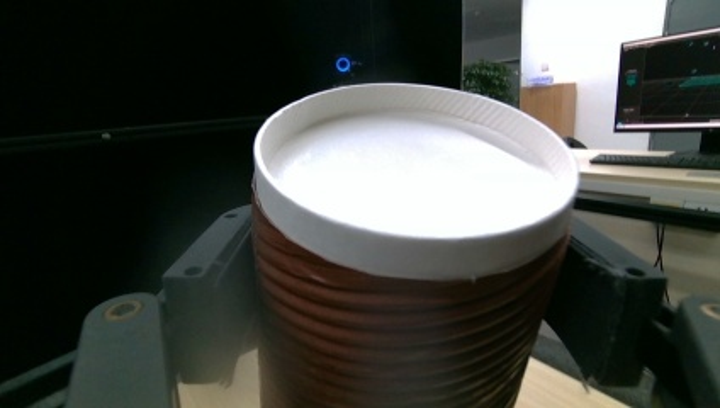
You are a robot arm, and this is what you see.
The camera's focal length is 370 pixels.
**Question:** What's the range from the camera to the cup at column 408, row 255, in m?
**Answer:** approximately 0.056 m

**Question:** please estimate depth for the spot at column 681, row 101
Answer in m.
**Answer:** approximately 1.377 m

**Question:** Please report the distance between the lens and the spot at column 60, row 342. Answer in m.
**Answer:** approximately 1.125 m

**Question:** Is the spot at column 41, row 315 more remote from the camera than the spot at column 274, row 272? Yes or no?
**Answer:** yes

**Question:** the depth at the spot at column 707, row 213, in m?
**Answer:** approximately 0.849 m

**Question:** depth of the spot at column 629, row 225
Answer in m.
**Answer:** approximately 1.295 m

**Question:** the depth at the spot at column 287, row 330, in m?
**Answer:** approximately 0.068 m

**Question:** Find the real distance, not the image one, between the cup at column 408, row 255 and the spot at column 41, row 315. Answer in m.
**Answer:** approximately 1.429 m

